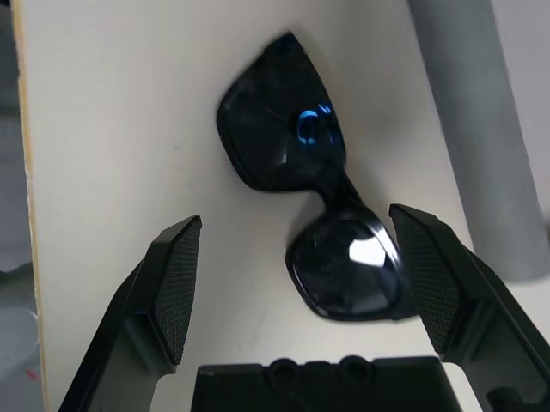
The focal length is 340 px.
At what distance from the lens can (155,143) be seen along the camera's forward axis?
16.8 cm

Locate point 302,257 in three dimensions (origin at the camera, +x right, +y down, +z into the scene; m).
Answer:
(0.016, 0.027, 0.177)

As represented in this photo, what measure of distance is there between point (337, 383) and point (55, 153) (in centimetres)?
16.9

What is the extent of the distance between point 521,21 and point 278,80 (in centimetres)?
10.8

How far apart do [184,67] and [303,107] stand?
62mm

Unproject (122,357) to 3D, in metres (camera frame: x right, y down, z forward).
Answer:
(-0.033, 0.034, 0.074)

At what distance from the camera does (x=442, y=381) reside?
6.1 centimetres

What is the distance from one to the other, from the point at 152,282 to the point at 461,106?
17.1 centimetres

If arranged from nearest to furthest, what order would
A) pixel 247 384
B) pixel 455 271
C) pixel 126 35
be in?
pixel 247 384 → pixel 455 271 → pixel 126 35

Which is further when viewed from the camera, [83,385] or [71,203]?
[71,203]

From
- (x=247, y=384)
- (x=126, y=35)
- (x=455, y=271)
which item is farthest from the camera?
(x=126, y=35)

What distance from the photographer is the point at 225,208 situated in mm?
174

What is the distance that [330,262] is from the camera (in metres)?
0.17

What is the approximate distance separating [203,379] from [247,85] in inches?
5.25

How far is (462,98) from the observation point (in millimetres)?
172

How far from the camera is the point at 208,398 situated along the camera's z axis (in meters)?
0.06

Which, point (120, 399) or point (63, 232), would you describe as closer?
point (120, 399)

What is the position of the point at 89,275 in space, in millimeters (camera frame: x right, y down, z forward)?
(-95, 37, 175)

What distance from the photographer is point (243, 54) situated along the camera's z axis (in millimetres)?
165

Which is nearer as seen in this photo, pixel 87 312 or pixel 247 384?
pixel 247 384

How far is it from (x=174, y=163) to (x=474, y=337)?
0.469 feet

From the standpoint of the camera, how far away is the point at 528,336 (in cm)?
6.6

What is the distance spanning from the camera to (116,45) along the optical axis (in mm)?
161
